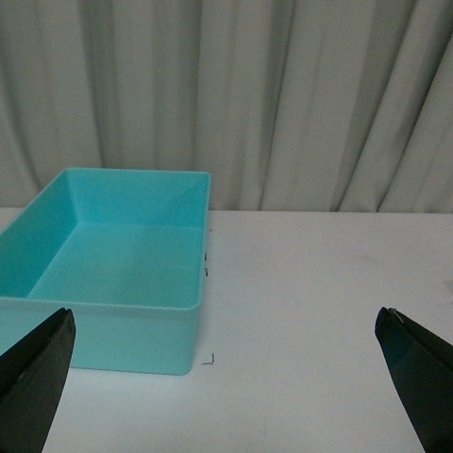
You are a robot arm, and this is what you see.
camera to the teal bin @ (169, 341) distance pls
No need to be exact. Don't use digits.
thirty-six centimetres
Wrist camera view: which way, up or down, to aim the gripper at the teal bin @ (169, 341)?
down
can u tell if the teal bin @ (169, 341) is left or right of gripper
left
